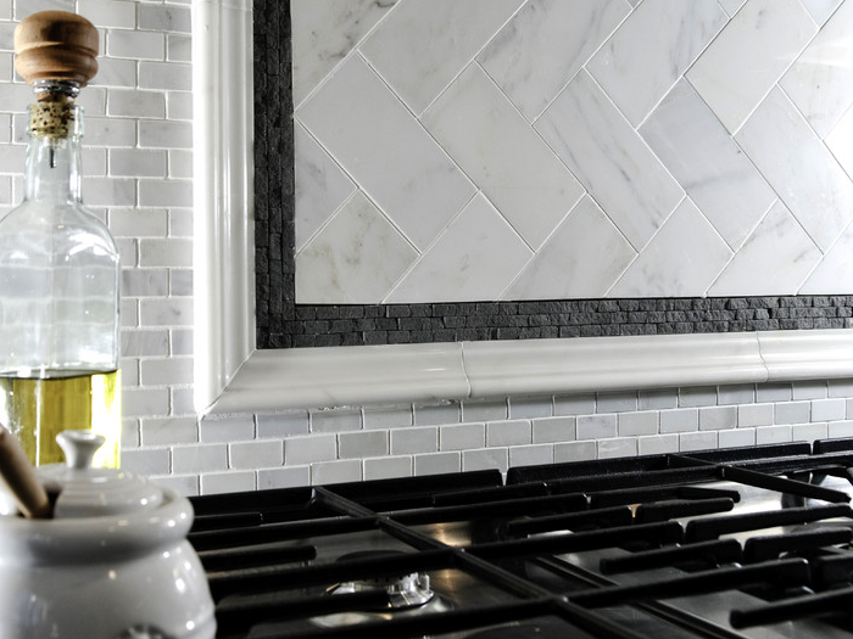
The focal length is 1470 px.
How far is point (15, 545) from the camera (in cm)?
59.4
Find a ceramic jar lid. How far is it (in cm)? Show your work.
Position in the image: (95, 482)
Opposite edges: (44, 465), (152, 508)
Size in the image = √((152 − 44)² + (508 − 465)²) = 116 px
Physical size ≈ 4.9 cm
Distance from the camera = focal length × physical size / size in the image = 1470 × 4.9 / 116 = 62.1 cm
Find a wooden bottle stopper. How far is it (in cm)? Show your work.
Position in the image: (56, 48)
Opposite edges: (12, 43), (96, 52)
Size in the image = √((96 − 12)² + (52 − 43)²) = 84 px
Physical size ≈ 4.8 cm
Distance from the camera = focal length × physical size / size in the image = 1470 × 4.8 / 84 = 84.0 cm
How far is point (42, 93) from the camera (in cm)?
83.7
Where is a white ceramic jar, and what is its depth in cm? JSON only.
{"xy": [85, 576], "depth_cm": 59.1}
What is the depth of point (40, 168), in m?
0.861
